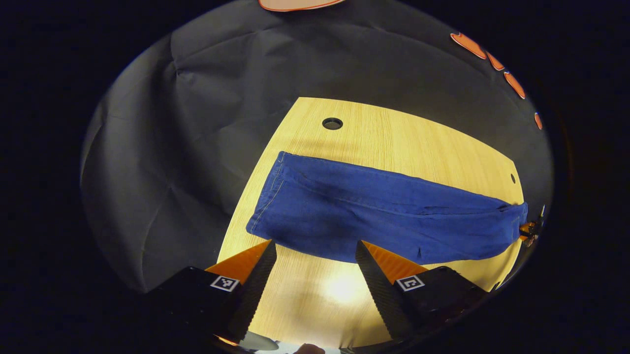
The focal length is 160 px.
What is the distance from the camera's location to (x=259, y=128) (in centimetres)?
60.6

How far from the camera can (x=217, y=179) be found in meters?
0.68

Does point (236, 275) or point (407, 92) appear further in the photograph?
point (407, 92)

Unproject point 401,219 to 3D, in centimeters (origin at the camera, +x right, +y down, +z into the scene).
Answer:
(16.1, 8.3, 25.2)

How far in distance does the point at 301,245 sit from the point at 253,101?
0.55 metres

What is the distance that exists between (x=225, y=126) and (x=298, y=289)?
66.1 cm

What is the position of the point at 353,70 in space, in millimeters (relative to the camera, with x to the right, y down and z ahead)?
(112, -358, 339)

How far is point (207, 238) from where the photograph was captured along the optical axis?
654 mm

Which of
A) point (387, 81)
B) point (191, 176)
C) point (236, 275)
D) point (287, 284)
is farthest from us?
point (191, 176)

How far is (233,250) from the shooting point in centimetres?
23.6

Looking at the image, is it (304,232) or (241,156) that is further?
(241,156)

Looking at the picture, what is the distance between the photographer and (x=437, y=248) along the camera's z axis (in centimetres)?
20.3

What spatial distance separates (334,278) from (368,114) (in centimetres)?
49.1

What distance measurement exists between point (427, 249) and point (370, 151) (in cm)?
28.1

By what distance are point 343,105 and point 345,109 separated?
25 millimetres

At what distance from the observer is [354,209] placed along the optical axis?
269 millimetres

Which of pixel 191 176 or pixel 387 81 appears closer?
pixel 387 81

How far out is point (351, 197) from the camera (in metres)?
0.28

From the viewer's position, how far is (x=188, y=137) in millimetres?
462

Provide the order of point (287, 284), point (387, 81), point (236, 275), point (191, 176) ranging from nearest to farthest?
point (236, 275), point (287, 284), point (387, 81), point (191, 176)

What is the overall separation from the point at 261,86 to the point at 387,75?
0.41 m

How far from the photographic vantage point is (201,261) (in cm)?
57.0

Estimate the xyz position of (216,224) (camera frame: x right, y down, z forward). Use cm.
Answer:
(-56.0, 29.0, 73.7)
